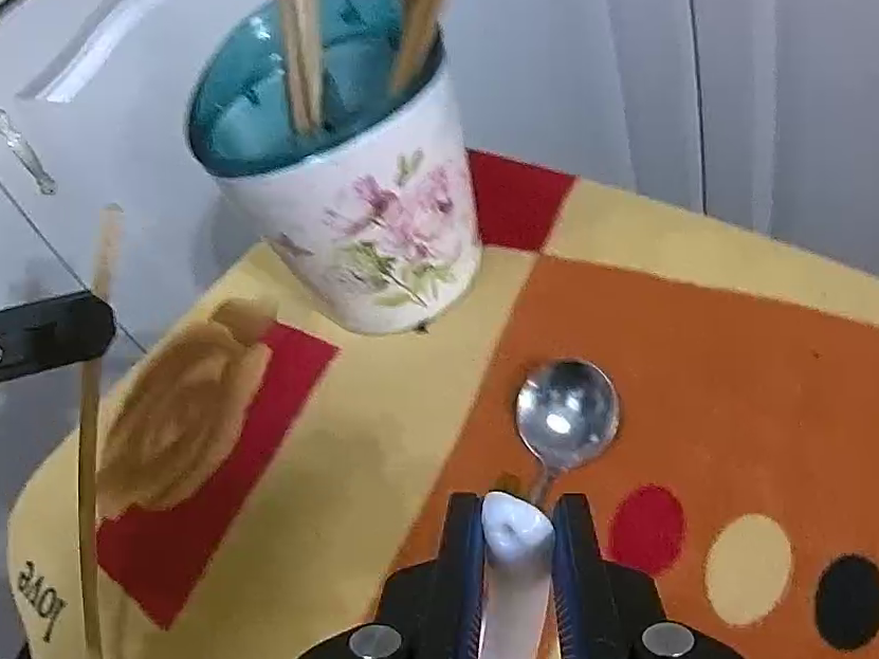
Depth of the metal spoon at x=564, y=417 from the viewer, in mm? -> 244 mm
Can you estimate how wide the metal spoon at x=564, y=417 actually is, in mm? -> 40 mm
